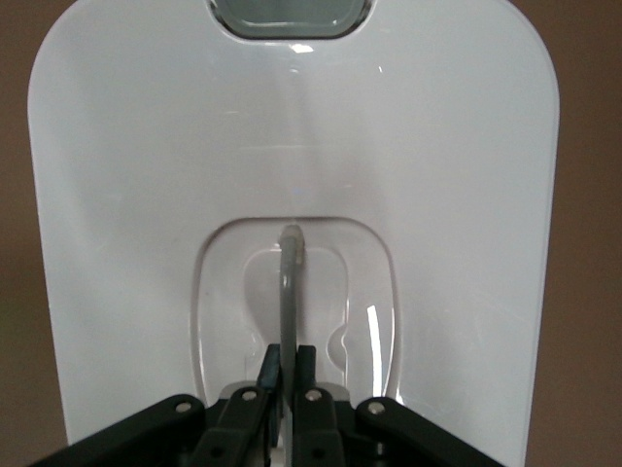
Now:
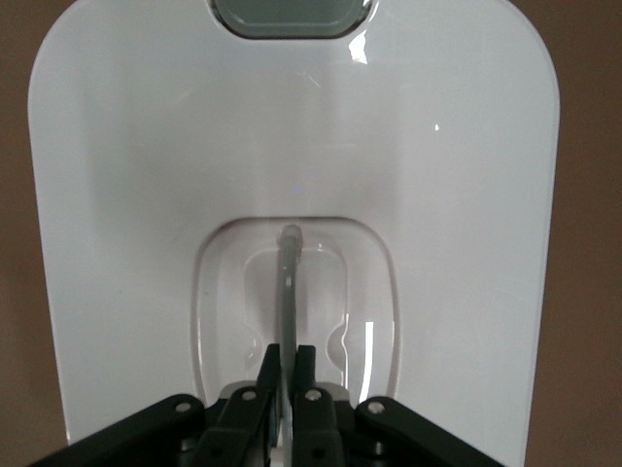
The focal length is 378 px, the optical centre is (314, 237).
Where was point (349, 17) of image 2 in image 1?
moved
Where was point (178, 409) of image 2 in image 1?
on the gripper
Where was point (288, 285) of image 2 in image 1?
moved
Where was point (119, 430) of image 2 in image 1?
on the gripper
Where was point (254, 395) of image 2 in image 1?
on the gripper
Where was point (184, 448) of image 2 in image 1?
on the gripper
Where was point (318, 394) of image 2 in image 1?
on the gripper
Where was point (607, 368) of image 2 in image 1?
out of view
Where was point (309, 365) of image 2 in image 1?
on the gripper
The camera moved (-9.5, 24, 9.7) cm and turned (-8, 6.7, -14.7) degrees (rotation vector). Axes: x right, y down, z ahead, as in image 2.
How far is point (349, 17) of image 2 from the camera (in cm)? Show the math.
Same point in image 1: it moved, so can't triangulate
Estimated depth: about 14.6 cm
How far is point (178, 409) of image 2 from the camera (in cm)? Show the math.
Same point in image 1: it moves with the camera, so can't triangulate
Estimated depth: about 10.9 cm
